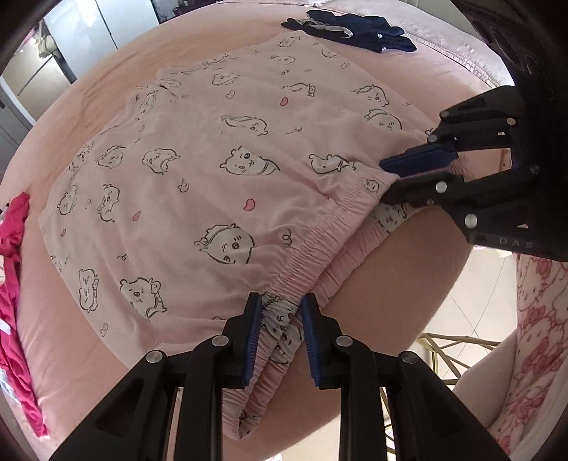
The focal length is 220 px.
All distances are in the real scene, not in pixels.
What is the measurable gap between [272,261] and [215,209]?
0.054 metres

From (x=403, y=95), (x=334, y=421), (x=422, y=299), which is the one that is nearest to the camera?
(x=334, y=421)

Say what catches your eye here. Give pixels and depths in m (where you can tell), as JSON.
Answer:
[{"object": "folded garment", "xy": [355, 26]}, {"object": "pyjama shorts", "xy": [220, 184], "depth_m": 0.148}, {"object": "bed", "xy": [390, 277], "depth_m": 0.129}]

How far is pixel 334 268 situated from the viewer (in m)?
0.129

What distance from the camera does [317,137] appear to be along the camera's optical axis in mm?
153

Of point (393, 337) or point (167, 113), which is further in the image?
point (167, 113)

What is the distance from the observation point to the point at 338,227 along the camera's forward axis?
12.7 cm

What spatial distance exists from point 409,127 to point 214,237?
0.603ft

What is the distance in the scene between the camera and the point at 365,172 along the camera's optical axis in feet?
0.447

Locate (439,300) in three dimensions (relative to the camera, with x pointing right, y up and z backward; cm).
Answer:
(11.2, -4.1, -12.2)

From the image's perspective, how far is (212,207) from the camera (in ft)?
0.472

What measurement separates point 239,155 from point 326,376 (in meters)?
0.152

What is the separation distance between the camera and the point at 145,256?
5.23 inches

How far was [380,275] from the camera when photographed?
0.130 m

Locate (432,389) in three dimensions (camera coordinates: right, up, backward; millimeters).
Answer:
(49, -47, -45)

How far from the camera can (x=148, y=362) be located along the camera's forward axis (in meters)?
0.060

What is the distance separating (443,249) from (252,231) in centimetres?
14.1

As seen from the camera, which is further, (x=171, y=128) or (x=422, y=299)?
(x=171, y=128)
